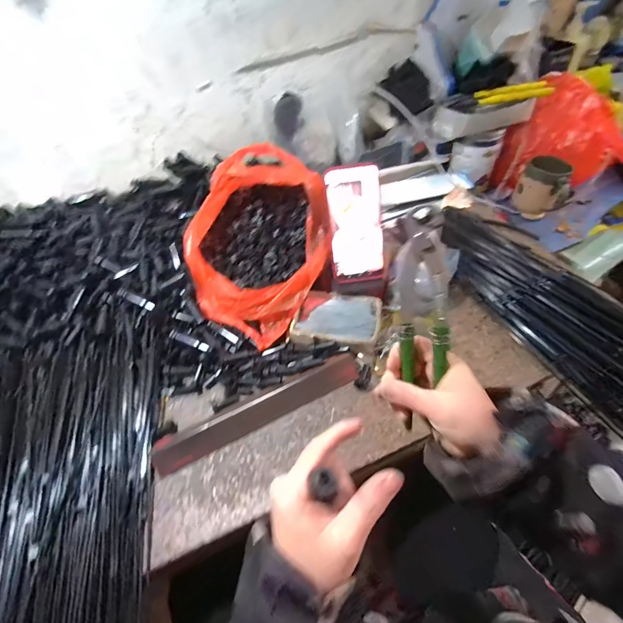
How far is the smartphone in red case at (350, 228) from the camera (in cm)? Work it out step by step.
Edge pixels: (349, 166), (361, 276)
Physical size ~ 16.2 cm
Apparent size = sqrt((361 - 349)**2 + (276 - 166)**2) = 111 px
Focal length ~ 340 px
Depth = focal length * physical size / apparent size = 340 * 16.2 / 111 = 49.6 cm
